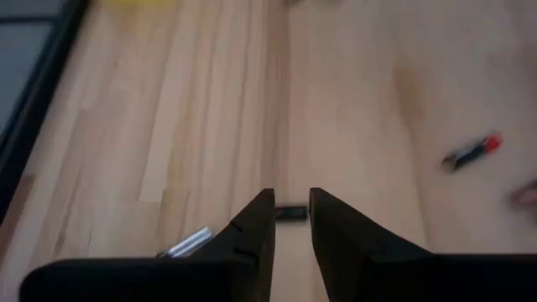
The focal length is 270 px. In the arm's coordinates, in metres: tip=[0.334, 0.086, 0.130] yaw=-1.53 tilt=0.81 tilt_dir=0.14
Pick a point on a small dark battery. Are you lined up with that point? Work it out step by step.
Small dark battery: pixel (291, 213)
Spot straight below the gripper: (299, 244)
Offset right in the picture ~ -0.005 m
Offset up in the picture ~ 0.023 m
Picture right, in the arm's axes = (cos(yaw), sin(yaw)) = (cos(-1.53), sin(-1.53)) = (0.041, -0.999)
Picture up, in the arm's axes = (-sin(yaw), cos(yaw)) = (0.999, 0.041)
Move = offset right * picture right + offset up * picture up = -0.005 * (0.041, -0.999) + 0.023 * (0.999, 0.041) = (0.023, 0.006) m
Target = tip + move = (0.334, 0.086) + (0.023, 0.006) = (0.357, 0.092) m
Length of the move = sqrt(0.023**2 + 0.006**2) = 0.024 m
Lined up (within 0.02 m)? 0.024 >= 0.02, so no
